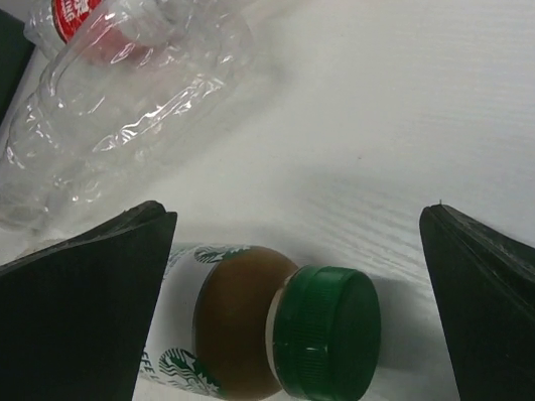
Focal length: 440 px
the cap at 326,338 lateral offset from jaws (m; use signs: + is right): 0.009
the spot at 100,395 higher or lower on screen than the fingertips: lower
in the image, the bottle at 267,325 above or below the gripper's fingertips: below
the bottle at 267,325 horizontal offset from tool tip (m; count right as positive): -0.008
